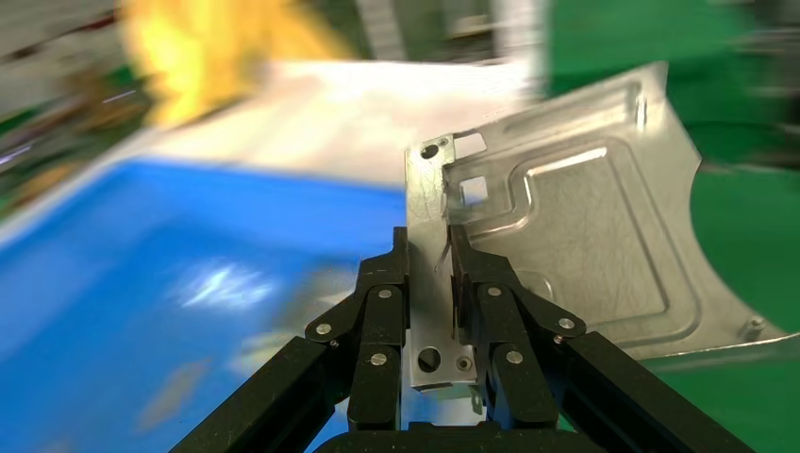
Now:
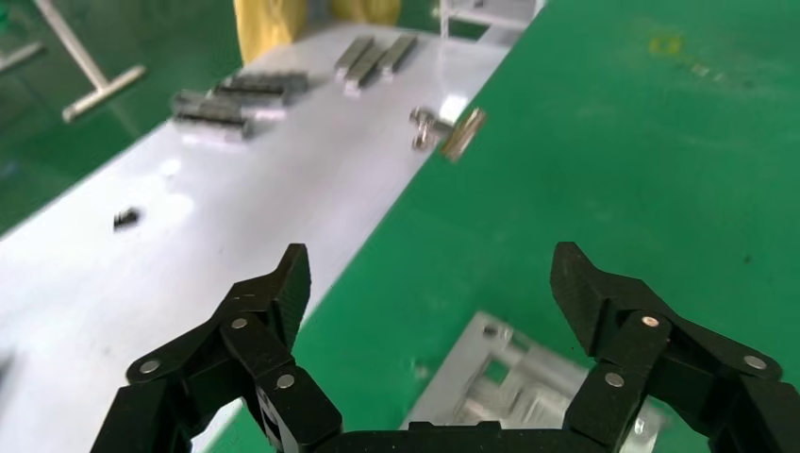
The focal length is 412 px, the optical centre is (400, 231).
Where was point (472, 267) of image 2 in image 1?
out of view
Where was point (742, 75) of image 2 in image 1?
out of view
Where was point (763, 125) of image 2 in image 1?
out of view
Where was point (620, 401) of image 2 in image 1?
on the gripper
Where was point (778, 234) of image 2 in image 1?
out of view
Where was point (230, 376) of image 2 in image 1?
on the gripper
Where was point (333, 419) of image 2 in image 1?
on the gripper
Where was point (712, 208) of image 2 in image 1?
out of view
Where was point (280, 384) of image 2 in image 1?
on the gripper
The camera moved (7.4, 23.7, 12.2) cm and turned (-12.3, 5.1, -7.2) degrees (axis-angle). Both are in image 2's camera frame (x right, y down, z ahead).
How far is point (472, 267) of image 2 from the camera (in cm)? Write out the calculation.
In image 1: out of view, so can't triangulate
Depth by eye ≈ 31.9 cm
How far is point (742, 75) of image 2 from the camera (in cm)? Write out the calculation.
In image 1: out of view, so can't triangulate
Depth by eye ≈ 41.7 cm
